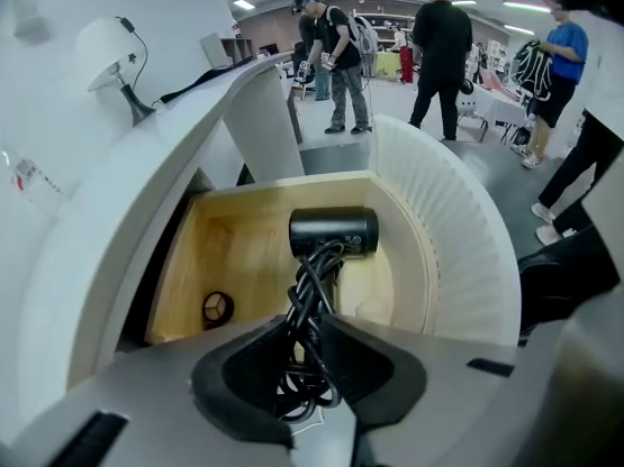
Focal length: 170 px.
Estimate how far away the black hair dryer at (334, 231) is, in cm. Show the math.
Physical span ≈ 11.7 cm
Edges: (289, 232), (378, 231)
Apparent span = √((378 − 289)² + (232 − 231)²) = 89 px
Distance = focal length × physical span / apparent span = 170 × 11.7 / 89 = 22.3 cm
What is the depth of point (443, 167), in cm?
11.3
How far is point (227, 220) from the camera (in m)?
0.293
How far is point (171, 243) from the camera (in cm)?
21.6
